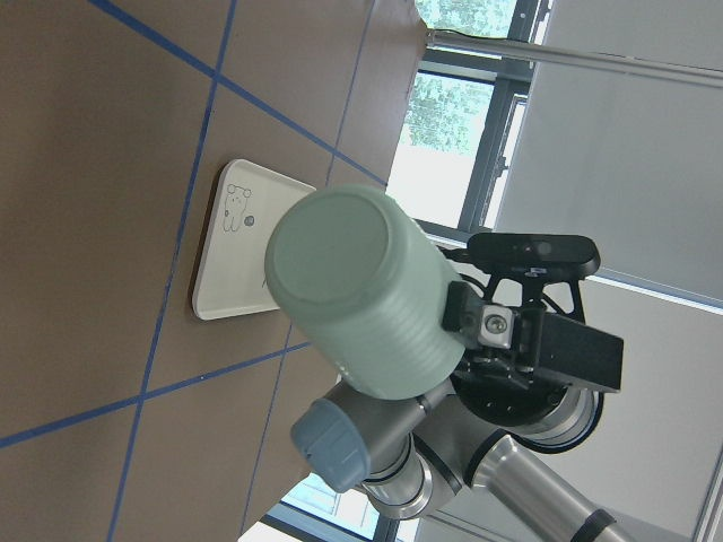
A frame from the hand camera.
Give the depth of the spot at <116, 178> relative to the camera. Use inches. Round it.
20 in
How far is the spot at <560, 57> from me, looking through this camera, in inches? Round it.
48 in
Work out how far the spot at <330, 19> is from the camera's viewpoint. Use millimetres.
821 mm
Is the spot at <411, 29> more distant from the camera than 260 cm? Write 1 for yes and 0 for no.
0
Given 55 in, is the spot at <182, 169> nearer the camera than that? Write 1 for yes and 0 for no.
1
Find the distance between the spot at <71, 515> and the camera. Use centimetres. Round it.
59 cm
